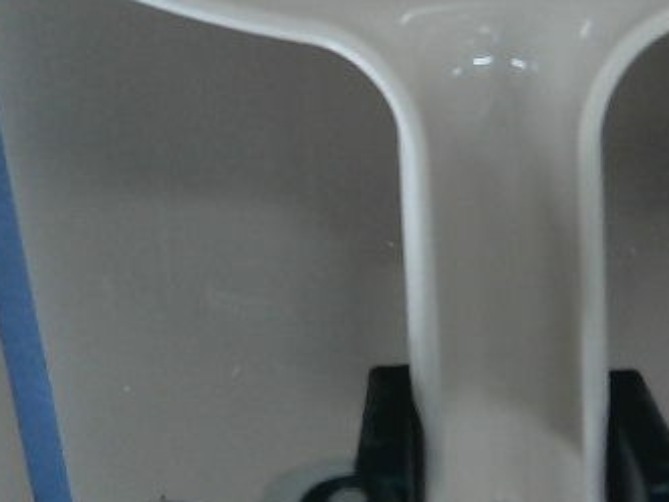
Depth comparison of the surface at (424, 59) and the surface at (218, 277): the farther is the surface at (218, 277).
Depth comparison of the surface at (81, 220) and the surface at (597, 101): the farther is the surface at (81, 220).
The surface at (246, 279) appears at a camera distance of 22.8 centimeters.
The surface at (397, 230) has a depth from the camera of 21.8 centimeters.
